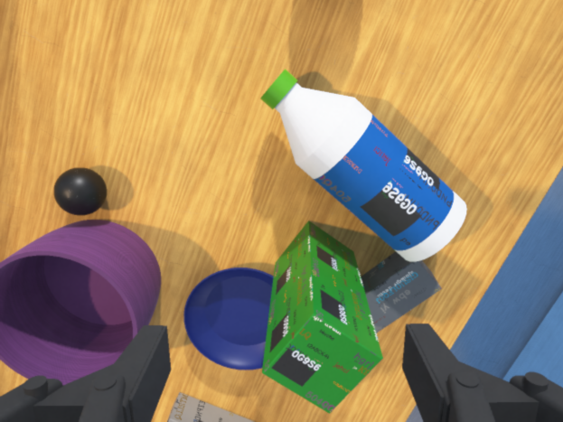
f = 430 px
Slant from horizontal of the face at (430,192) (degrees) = 40
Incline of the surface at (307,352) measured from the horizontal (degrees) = 0
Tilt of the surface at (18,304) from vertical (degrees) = 3
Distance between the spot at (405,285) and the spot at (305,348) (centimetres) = 15.6
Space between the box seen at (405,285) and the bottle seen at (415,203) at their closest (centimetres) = 0.9
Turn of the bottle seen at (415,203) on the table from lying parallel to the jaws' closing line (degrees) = 42
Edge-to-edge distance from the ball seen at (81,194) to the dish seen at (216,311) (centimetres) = 11.3
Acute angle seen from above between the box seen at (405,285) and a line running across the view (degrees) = 41
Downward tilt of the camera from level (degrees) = 70
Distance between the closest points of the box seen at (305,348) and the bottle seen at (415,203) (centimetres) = 3.4
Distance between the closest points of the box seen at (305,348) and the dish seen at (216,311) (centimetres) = 0.4
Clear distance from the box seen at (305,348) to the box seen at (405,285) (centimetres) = 1.7
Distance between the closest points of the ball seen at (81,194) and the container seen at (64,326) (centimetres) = 0.9
